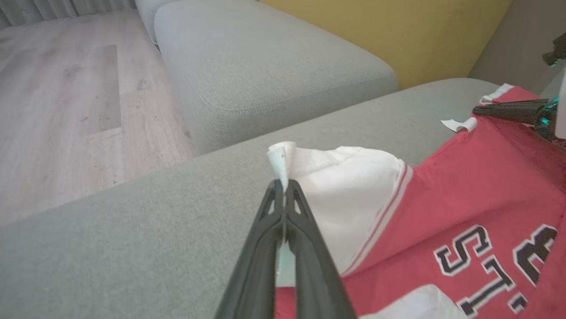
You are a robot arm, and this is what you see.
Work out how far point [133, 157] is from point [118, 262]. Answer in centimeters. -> Close to 73.7 centimeters.
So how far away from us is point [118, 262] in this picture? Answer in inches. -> Around 7.0 inches.
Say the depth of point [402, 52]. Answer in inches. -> Its depth is about 24.8 inches.
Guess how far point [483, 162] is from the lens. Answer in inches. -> Its depth is about 9.6 inches.
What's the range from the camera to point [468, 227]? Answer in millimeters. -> 199 millimeters.
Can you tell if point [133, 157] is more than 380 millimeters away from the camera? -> yes
